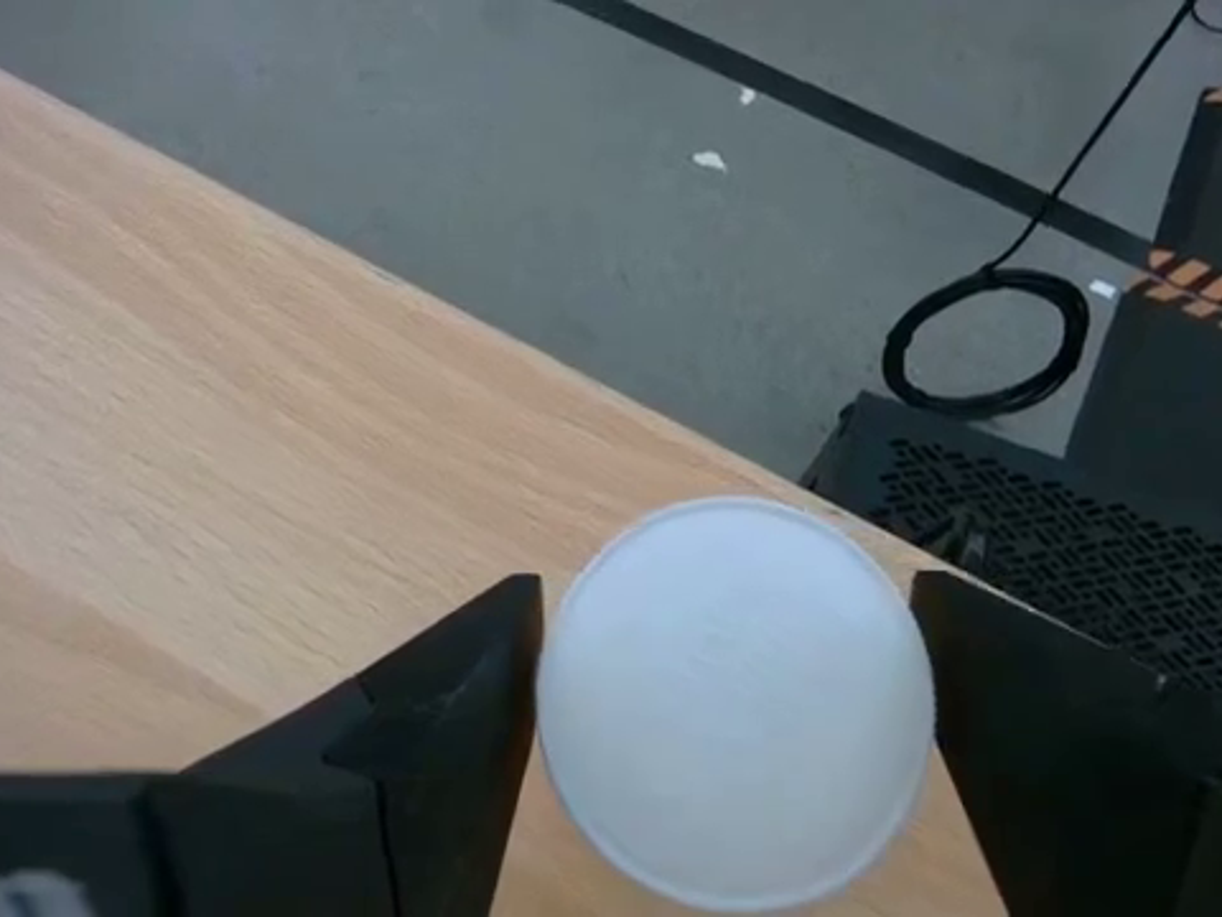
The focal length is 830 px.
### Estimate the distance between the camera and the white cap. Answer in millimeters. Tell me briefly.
Close to 87 mm.

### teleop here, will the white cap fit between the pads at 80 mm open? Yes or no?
Yes

